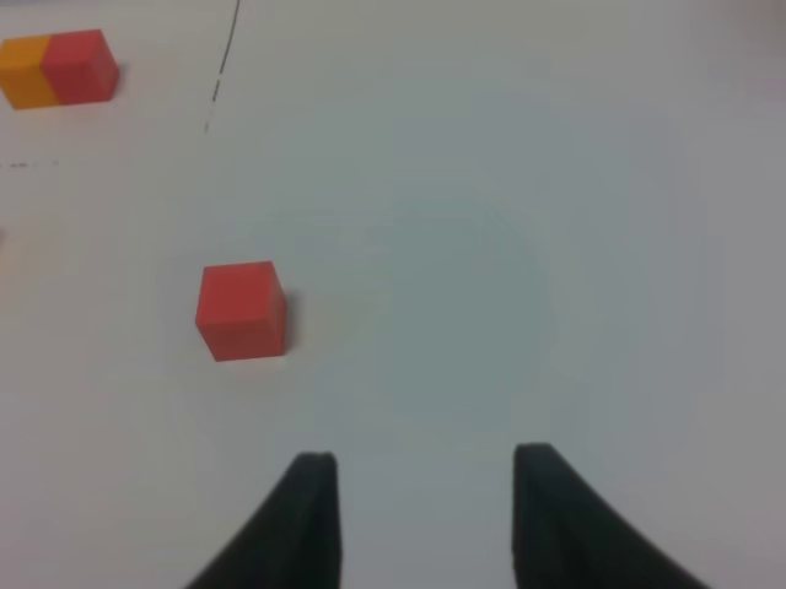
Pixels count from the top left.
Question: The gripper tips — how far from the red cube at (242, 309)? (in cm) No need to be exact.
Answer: 27cm

